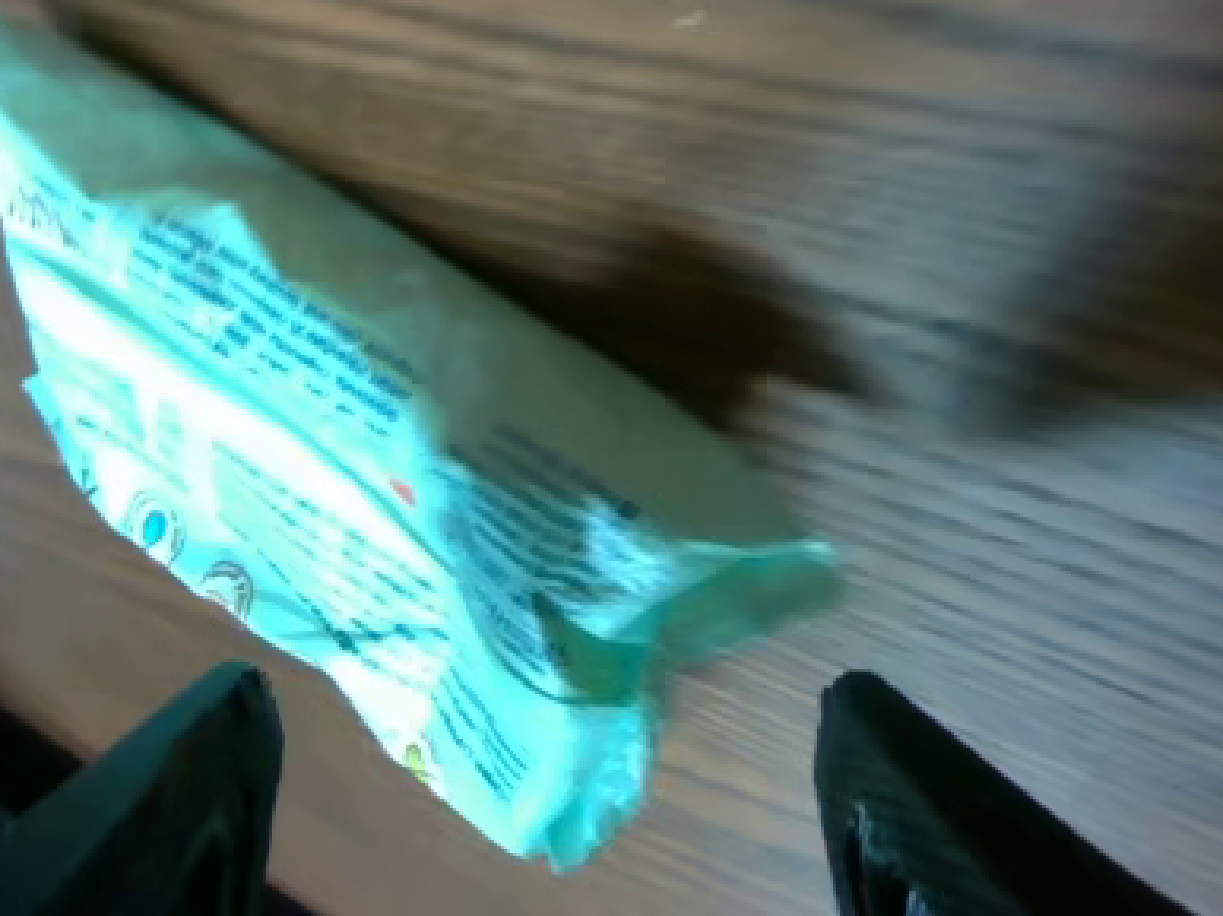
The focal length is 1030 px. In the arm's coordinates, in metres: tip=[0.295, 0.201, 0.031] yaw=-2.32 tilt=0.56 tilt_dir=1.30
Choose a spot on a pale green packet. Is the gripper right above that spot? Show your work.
Pale green packet: pixel (397, 473)
Where the gripper would land: (620, 610)
Offset right in the image ≈ -0.028 m
Offset up in the image ≈ 0.005 m
Image right, in the arm's axes = (cos(yaw), sin(yaw)) = (cos(-2.32), sin(-2.32)) = (-0.681, -0.732)
Image up, in the arm's axes = (-sin(yaw), cos(yaw)) = (0.732, -0.681)
Move = offset right × image right + offset up × image up = -0.028 × (-0.681, -0.732) + 0.005 × (0.732, -0.681) = (0.023, 0.017) m
Goal = tip + move = (0.295, 0.201) + (0.023, 0.017) = (0.318, 0.218) m
Length of the move = √(0.023² + 0.017²) = 0.029 m
Lined up (within 0.02 m)? 0.029 ≥ 0.02, so no
